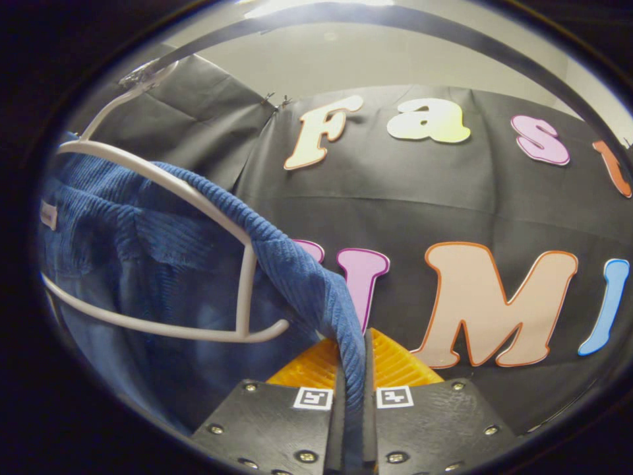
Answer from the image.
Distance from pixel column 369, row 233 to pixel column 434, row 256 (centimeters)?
15.4 cm.

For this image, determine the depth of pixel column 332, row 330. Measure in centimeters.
10.7 cm.

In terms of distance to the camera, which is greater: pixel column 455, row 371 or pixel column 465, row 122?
Pixel column 465, row 122.

